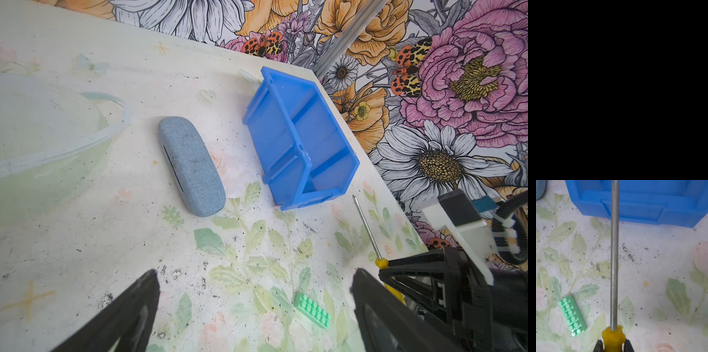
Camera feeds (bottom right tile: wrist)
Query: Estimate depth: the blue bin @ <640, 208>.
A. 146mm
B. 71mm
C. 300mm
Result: A
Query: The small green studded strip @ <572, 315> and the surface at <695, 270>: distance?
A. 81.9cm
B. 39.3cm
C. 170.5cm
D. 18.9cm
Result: D
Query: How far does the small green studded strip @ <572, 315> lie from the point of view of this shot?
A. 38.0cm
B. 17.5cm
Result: B
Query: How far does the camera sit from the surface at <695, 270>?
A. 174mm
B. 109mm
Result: A
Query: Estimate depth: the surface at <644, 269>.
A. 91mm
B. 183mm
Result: B
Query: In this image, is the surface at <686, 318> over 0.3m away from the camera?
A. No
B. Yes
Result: A
